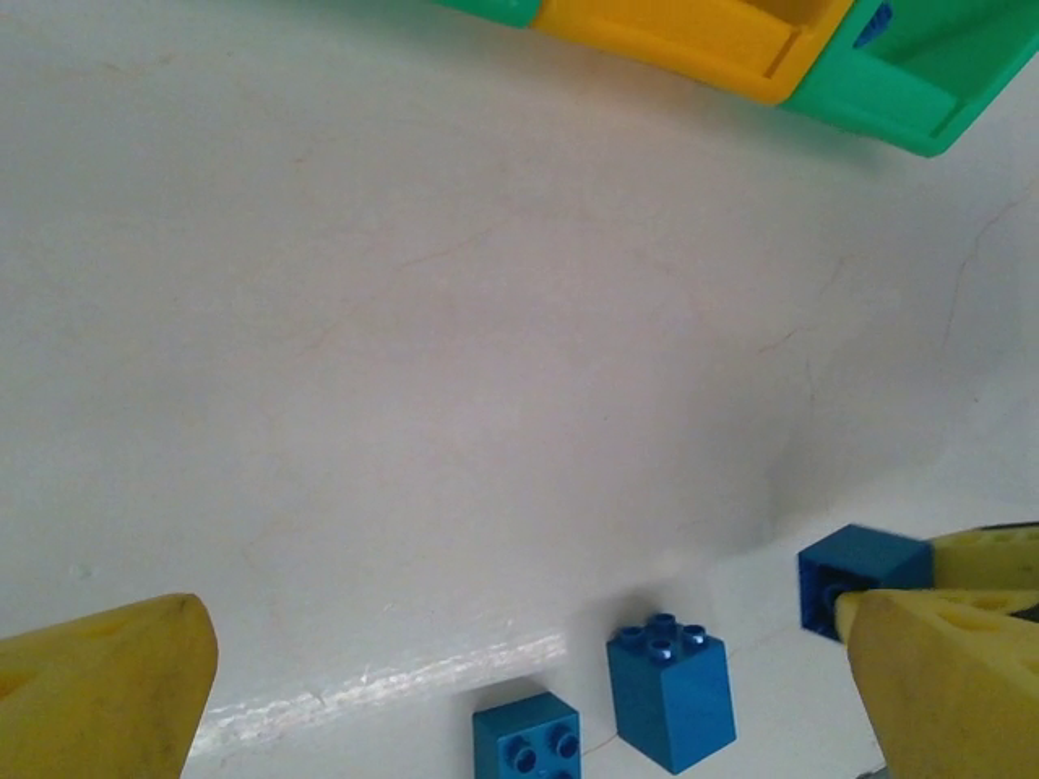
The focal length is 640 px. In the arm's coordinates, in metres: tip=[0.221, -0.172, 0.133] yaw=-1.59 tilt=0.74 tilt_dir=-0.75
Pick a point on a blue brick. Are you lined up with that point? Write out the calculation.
Blue brick: at (669, 669)
Where the gripper would land if it went straight down: (328, 528)
Gap right in the image ≈ 0.110 m
Gap up in the image ≈ -0.054 m
Image right, in the arm's axes = (cos(yaw), sin(yaw)) = (cos(-1.59), sin(-1.59)) = (-0.019, -1.000)
Image up, in the arm's axes = (-sin(yaw), cos(yaw)) = (1.000, -0.019)
Move = gap right × image right + gap up × image up = 0.110 × (-0.019, -1.000) + (-0.054) × (1.000, -0.019) = (-0.056, -0.109) m
New position = tip + move = (0.221, -0.172) + (-0.056, -0.109) = (0.165, -0.281) m
Distance to move = √((-0.056)² + (-0.109)²) = 0.123 m
Lined up (within 0.02 m)? 0.123 ≥ 0.02, so no
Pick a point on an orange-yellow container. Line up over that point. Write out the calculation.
Orange-yellow container: at (749, 47)
Where the gripper would land if it went straight down: (328, 528)
Gap right in the image ≈ 0.143 m
Gap up in the image ≈ 0.174 m
Image right, in the arm's axes = (cos(yaw), sin(yaw)) = (cos(-1.59), sin(-1.59)) = (-0.019, -1.000)
Image up, in the arm's axes = (-sin(yaw), cos(yaw)) = (1.000, -0.019)
Move = gap right × image right + gap up × image up = 0.143 × (-0.019, -1.000) + 0.174 × (1.000, -0.019) = (0.171, -0.146) m
New position = tip + move = (0.221, -0.172) + (0.171, -0.146) = (0.392, -0.318) m
Distance to move = √(0.171² + (-0.146)²) = 0.225 m
Lined up before the move (within 0.02 m)? 0.225 ≥ 0.02, so no
